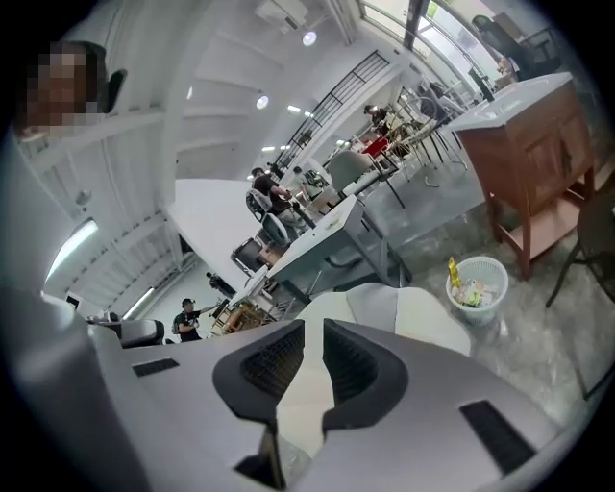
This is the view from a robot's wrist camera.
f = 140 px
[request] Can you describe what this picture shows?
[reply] A tilted fisheye view past a gripper's dark jaws shows a large white room with desks, chairs, a brown wooden cabinet, a waste basket and several people in the background.
[request] which is nearer, the spot at [445, 220] or the spot at [424, 295]
[reply] The spot at [424, 295].
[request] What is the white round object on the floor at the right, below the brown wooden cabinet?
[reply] A waste basket with trash inside
[request] Distance, the seat seen at [423, 316] to the spot at [229, 327], in inches?
[reply] 68.6 inches.
[request] Give me the depth of the spot at [351, 199]. (in inches)
[reply] 33.1 inches.
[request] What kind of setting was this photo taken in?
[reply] It was taken indoors in a large, high-ceilinged workspace with a shiny grey floor.
[request] which one is more distant the spot at [423, 194] or the seat seen at [423, 316]
[reply] The spot at [423, 194].
